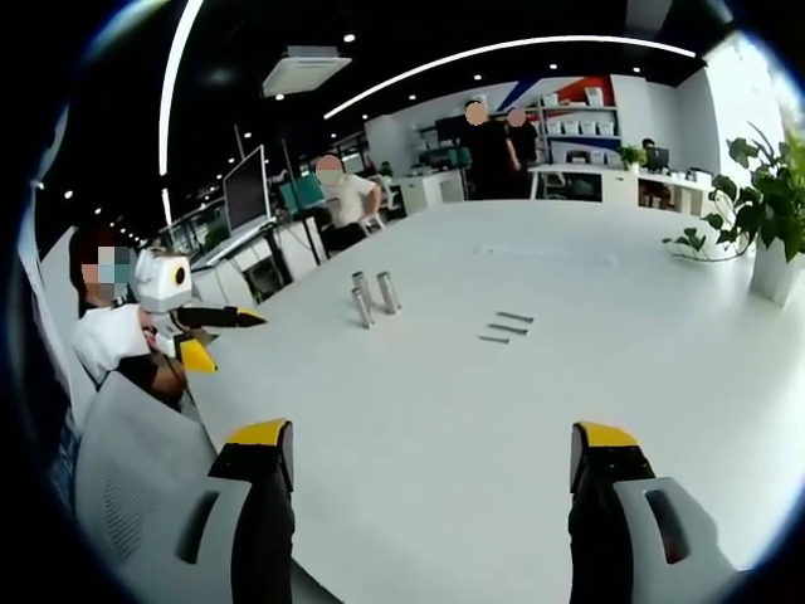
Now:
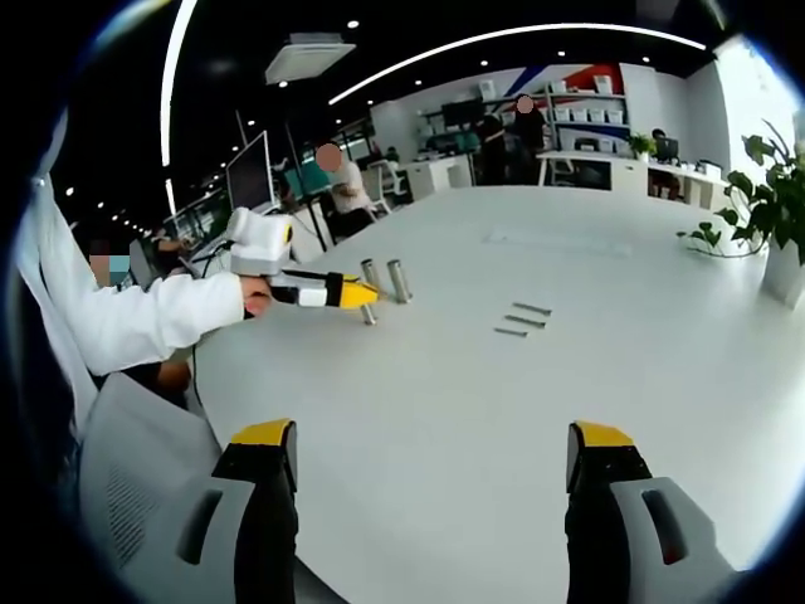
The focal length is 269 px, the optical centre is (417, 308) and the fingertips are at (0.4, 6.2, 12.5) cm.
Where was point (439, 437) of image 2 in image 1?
[427, 438]
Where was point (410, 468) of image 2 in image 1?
[400, 468]
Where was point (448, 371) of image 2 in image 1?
[435, 376]
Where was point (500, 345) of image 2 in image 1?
[486, 351]
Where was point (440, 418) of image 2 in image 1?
[428, 420]
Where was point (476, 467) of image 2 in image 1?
[463, 467]
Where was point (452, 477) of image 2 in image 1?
[439, 477]
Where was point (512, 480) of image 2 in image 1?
[500, 480]
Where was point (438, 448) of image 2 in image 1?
[426, 449]
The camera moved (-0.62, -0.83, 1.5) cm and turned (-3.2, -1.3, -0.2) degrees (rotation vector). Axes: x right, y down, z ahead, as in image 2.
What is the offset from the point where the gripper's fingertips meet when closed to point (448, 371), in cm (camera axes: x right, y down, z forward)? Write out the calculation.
Match in image 1: (435, 376)
Lens distortion: small
Corrected for the turn = (435, 376) rotated by (3.2, 1.3, 0.2) degrees = (441, 360)
Parallax in y = 360 - 371 = -11 px
Pixels from centre = 360 - 308 = 52 px
Depth = (focal length * move down - pixels from centre * move ahead) / parallax = (269 * (-0.83) - 52 * 1.5) / (-11) = (-223.27 - 78) / (-11) = -301.27 / (-11) = 27.4 cm
Right of the camera ≈ 3.2 cm
Down from the camera ≈ 6.6 cm
Offset = (right, down, depth) - fingertips = (3.2, 6.6, 27.4) - (0.4, 6.2, 12.5) = (2.8, 0.4, 14.9) cm
Between the fingers? no
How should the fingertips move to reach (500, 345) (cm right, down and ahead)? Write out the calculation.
Match in image 1: (486, 351)
Lens distortion: small
Corrected for the turn = (486, 351) rotated by (3.2, 1.3, 0.2) degrees = (492, 336)
Parallax in y = 336 - 345 = -9 px, too small to triangulate
Estimated depth ≈ 28.0 cm
Right of the camera ≈ 8.9 cm
Down from the camera ≈ 4.0 cm
Offset = (right, down, depth) - fingertips = (8.9, 4.0, 28.0) - (0.4, 6.2, 12.5) = (8.5, -2.2, 15.5) cm
Between the fingers? no
